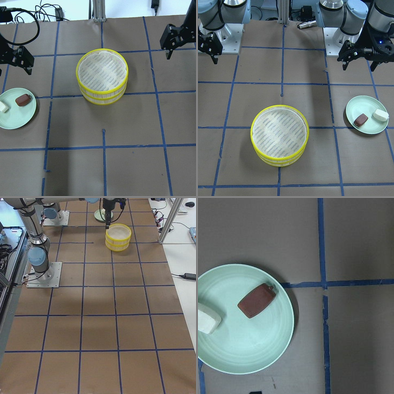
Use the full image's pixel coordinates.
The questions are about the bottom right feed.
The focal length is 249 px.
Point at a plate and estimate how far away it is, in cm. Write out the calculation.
Location: (268, 344)
Edges: (212, 368), (261, 270)
Apparent size = sqrt((261 - 212)**2 + (368 - 270)**2) = 110 px
Actual size ~ 20.1 cm
Depth = focal length * actual size / apparent size = 249 * 20.1 / 110 = 45.5 cm
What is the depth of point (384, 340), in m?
0.48
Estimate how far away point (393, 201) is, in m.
0.45
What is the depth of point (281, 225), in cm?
45.1
